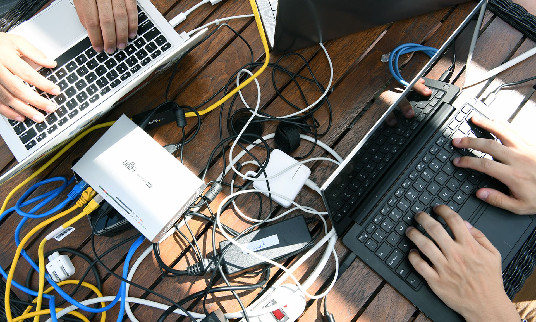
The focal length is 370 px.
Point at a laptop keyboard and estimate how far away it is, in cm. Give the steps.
Position in the image: (425, 194)
Opposite edges: (380, 259), (477, 113)
Size in the image = √((477 − 380)² + (259 − 113)²) = 175 px
True size ≈ 26.1 cm
Distance = focal length × true size / size in the image = 370 × 26.1 / 175 = 55.2 cm
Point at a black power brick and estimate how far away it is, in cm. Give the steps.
Position in the image: (267, 245)
Opposite edges: (222, 262), (308, 229)
Size in the image = √((308 − 222)² + (262 − 229)²) = 92 px
True size ≈ 13.5 cm
Distance = focal length × true size / size in the image = 370 × 13.5 / 92 = 54.3 cm
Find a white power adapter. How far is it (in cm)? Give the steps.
Position in the image: (283, 179)
Opposite edges: (248, 171), (304, 184)
Size in the image = √((304 − 248)² + (184 − 171)²) = 57 px
True size ≈ 8.7 cm
Distance = focal length × true size / size in the image = 370 × 8.7 / 57 = 56.5 cm
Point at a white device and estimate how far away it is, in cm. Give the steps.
Position in the image: (139, 178)
Opposite edges: (97, 141), (181, 214)
Size in the image = √((181 − 97)² + (214 − 141)²) = 111 px
True size ≈ 15.5 cm
Distance = focal length × true size / size in the image = 370 × 15.5 / 111 = 51.7 cm
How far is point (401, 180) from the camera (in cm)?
54.6
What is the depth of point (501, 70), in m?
0.589
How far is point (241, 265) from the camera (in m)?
0.524
